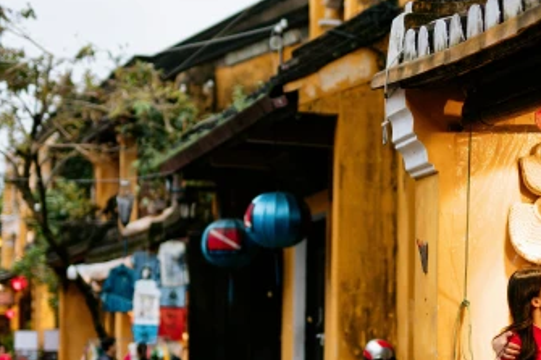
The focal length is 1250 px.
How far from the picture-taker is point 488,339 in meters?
7.26

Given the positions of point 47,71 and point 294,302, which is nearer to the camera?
point 294,302

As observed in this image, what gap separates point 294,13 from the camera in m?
25.7

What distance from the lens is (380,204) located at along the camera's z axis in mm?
15384

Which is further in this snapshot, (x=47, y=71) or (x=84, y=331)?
(x=84, y=331)

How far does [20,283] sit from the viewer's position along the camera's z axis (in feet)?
135

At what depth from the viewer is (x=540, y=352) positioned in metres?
6.44

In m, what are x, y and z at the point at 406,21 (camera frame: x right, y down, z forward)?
(0.81, -0.94, 7.43)

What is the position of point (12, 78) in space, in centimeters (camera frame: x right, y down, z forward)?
(-570, -223, 2855)

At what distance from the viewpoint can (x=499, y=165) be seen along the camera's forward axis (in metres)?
7.36

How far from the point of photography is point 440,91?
23.8 ft

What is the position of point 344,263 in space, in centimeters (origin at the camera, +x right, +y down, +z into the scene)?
(91, 102, 1519)

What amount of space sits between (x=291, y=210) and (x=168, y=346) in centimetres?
738

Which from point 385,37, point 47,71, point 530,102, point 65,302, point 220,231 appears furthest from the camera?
point 65,302

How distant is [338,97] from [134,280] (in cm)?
988

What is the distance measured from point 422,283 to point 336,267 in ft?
25.4

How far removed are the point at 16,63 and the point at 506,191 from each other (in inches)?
881

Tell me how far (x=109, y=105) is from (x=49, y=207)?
7486 mm

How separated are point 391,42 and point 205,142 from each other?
998 centimetres

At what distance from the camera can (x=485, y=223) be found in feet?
23.9

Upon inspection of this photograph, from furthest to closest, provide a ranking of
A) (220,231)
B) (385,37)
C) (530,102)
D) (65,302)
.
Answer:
(65,302) → (220,231) → (385,37) → (530,102)

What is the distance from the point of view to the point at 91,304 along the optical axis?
96.0ft

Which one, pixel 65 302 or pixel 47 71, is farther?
pixel 65 302
